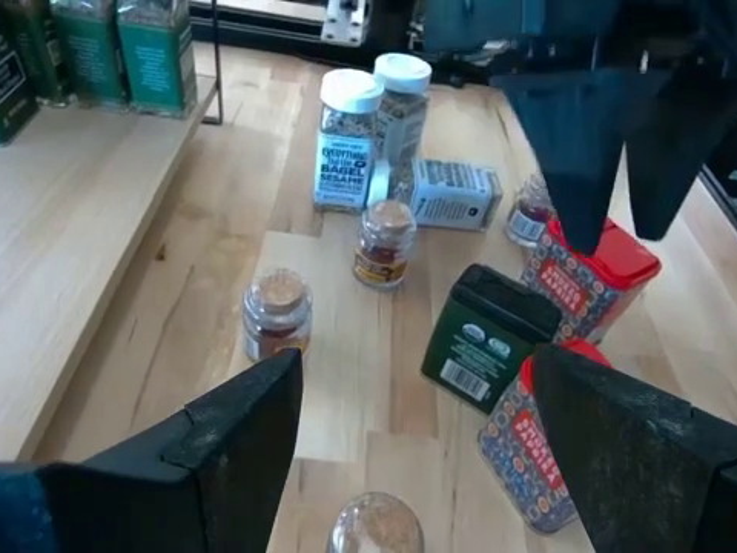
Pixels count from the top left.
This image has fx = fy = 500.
Prompt: Range to the white-lidded jar at (344, 139)? Give it in centimeters.
Response: Approx. 37.1 centimeters.

Prompt: camera to the surface at (292, 257) longer than camera to the surface at (447, 74)? (Y/N)
Response: N.

Prompt: If I'm looking through this camera, how far away is the surface at (467, 206)? Give it in centimeters.
Response: Approx. 41.1 centimeters.

Prompt: Looking at this photo, what's the depth of the surface at (553, 28)? Give it in centimeters.
Response: Approx. 13.8 centimeters.

Prompt: What's the camera-distance offset of the surface at (312, 407) beyond the surface at (558, 205)? Give it in centimeters.
Response: Approx. 9.1 centimeters.

Prompt: Find the depth of the surface at (175, 25). Give it in centimeters.
Response: Approx. 36.2 centimeters.

